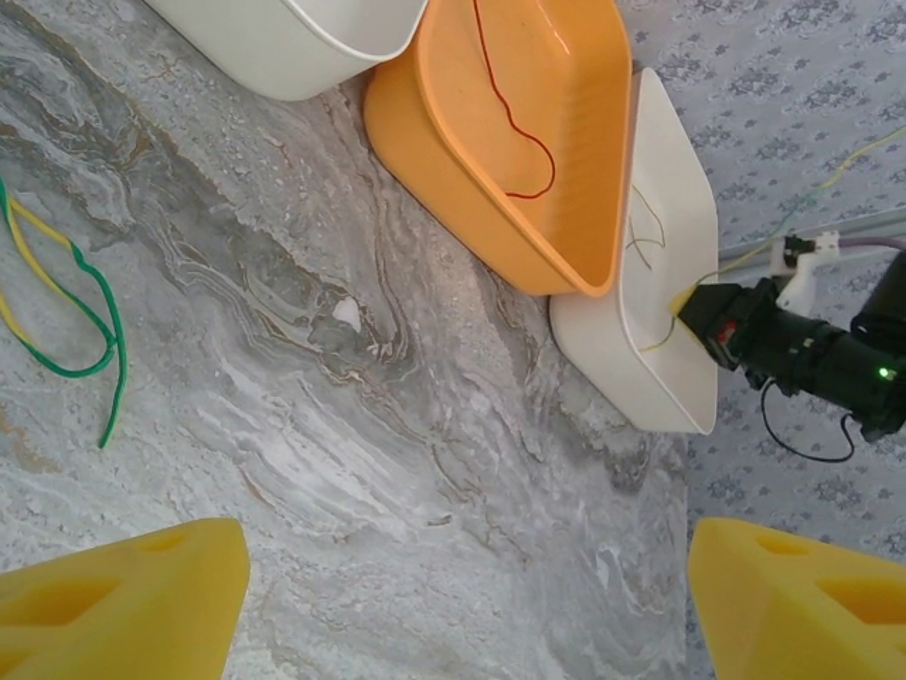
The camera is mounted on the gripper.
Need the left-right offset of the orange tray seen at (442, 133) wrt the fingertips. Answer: Estimate: 14 mm left.
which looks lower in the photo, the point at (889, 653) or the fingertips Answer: The point at (889, 653) is lower in the photo.
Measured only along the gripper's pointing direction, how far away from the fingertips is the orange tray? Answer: That'd be 258 mm.
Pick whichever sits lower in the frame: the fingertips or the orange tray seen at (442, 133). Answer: The fingertips are lower in the frame.
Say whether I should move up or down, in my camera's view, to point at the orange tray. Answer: Needs to go up.
